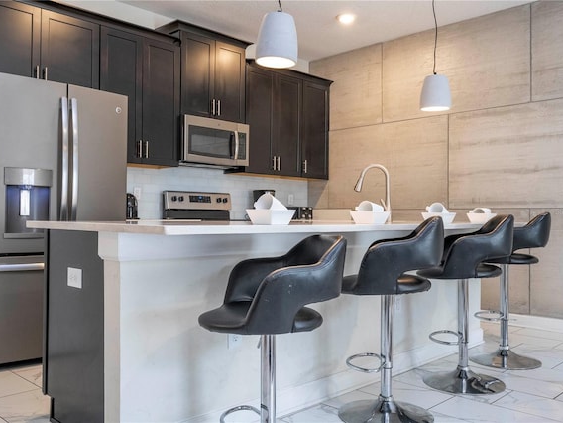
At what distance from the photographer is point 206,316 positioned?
6.19 ft

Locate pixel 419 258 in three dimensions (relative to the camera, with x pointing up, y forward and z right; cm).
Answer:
(-21, 237, 62)

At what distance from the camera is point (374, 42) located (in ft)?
19.4

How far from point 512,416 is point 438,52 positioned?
3.92 m

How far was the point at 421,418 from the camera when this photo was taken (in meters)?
2.49

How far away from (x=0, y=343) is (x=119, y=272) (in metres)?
1.82

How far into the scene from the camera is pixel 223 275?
237 centimetres

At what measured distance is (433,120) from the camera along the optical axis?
5486mm

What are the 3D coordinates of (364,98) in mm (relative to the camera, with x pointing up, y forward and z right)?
(1308, 6101, 961)

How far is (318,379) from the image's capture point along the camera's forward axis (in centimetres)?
279

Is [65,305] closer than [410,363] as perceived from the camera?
Yes

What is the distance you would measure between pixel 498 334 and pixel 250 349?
2.85 meters

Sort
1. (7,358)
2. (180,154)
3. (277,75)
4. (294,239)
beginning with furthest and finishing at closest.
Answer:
(277,75) → (180,154) → (7,358) → (294,239)

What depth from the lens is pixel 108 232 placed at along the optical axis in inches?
77.9

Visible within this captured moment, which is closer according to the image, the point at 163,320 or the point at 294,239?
the point at 163,320

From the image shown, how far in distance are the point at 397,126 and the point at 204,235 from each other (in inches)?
158

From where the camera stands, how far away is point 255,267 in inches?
88.5

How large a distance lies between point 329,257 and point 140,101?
10.5 ft

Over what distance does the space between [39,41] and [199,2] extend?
154cm

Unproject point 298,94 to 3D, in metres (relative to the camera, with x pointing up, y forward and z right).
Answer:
(1.35, 6.07, 0.20)

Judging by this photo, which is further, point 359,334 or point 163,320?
point 359,334

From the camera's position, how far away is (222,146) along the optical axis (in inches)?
202

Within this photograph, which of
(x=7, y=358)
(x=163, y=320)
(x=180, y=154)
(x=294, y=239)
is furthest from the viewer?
(x=180, y=154)
